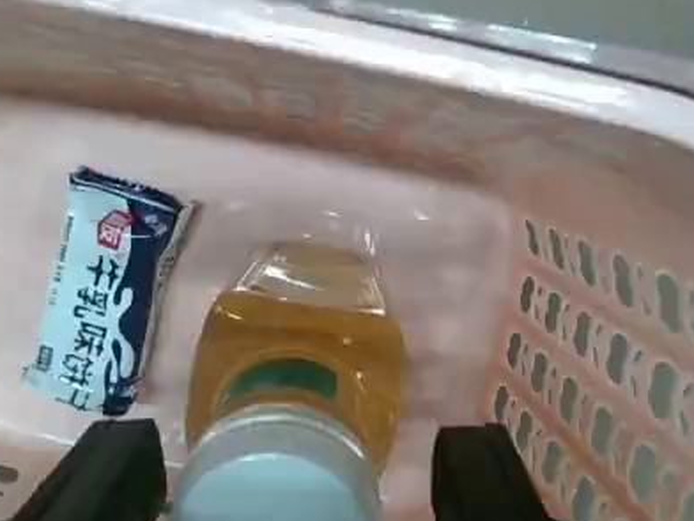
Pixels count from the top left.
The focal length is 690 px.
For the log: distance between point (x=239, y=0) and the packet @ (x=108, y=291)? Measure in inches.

6.9

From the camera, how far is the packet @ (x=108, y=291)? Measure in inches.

10.2

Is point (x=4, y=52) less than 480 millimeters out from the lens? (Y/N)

Y

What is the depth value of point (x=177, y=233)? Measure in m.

0.265

